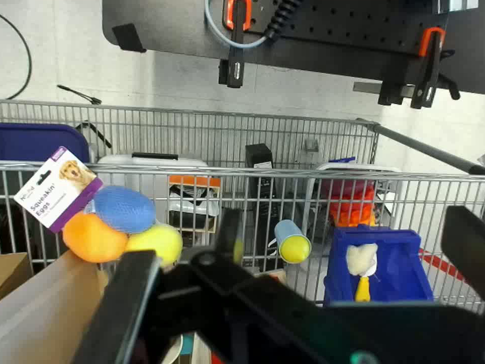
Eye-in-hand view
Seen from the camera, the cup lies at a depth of 548 millimetres.
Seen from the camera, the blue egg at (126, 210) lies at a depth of 498 millimetres.
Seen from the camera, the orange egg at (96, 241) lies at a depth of 503 millimetres.
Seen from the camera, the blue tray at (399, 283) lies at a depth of 624 millimetres.
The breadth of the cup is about 44 millimetres.
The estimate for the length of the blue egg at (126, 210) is 85 millimetres.
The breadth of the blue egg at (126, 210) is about 59 millimetres.
